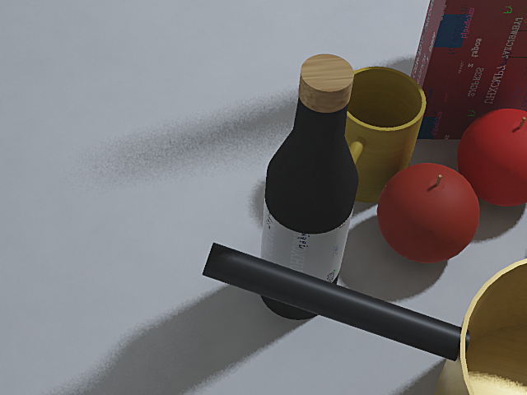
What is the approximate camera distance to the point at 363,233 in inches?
26.78

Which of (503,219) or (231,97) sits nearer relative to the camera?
(503,219)

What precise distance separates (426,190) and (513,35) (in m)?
0.14

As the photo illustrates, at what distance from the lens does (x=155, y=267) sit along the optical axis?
652mm

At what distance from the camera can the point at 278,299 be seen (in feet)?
1.71

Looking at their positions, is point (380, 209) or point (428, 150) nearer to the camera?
point (380, 209)

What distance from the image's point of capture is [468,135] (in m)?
0.68

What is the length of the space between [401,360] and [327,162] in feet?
0.63

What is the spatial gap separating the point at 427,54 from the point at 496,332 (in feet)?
0.75

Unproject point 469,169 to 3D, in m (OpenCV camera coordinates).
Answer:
(0.167, -0.022, 0.670)

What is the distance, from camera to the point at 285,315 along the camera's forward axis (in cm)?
62.7

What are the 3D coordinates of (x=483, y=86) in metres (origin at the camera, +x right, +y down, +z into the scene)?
(0.184, -0.093, 0.693)

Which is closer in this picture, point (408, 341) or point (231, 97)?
point (408, 341)

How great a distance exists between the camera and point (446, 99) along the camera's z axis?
27.73 inches

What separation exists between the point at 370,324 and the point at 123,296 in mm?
210

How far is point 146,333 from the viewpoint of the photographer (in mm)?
617

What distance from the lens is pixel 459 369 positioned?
0.51 meters
